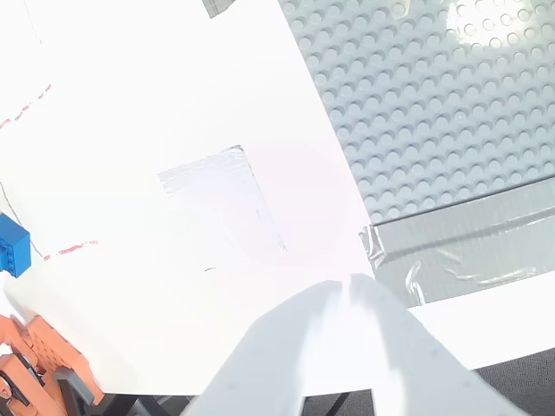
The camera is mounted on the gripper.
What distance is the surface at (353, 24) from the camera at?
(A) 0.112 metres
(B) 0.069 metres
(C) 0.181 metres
(C) 0.181 metres
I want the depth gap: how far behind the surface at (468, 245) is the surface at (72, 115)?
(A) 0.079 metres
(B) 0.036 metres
(B) 0.036 metres
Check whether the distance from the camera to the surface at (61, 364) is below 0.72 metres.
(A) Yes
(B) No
(A) Yes
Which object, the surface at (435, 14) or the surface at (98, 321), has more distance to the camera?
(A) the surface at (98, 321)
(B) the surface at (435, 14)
(A) the surface at (98, 321)
